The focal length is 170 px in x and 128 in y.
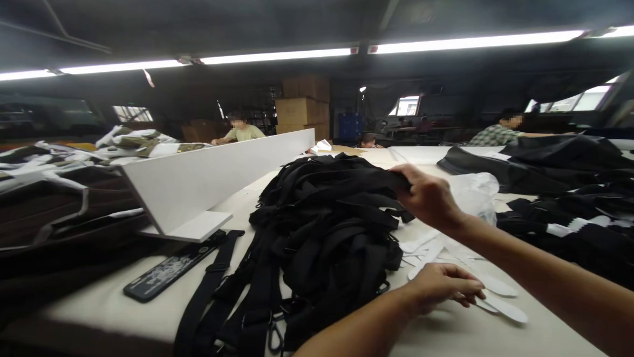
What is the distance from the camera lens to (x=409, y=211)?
0.245m

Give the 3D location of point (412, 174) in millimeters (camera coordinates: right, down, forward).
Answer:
(133, -9, 232)

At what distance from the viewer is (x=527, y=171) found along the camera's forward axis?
68.3 centimetres

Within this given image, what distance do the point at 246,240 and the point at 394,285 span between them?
15.61 inches

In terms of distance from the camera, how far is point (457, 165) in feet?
3.168

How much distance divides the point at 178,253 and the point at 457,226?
608 millimetres

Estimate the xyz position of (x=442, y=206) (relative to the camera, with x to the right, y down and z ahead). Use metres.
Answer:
(0.163, 0.047, 0.218)

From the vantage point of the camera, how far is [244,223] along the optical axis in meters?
0.564

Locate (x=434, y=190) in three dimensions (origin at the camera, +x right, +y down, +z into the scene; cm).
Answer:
(15.3, 2.0, 21.7)

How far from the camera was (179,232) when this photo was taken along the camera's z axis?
0.443 metres

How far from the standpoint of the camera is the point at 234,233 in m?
0.512

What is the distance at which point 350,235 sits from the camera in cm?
39.5

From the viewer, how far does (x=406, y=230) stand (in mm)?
515

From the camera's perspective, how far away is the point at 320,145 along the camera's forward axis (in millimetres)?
1512
